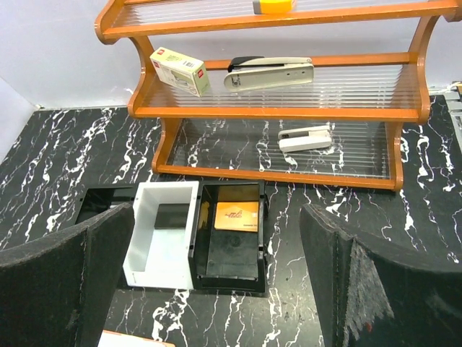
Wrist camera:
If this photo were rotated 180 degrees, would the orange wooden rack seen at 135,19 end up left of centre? No
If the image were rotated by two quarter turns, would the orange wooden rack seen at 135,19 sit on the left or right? Right
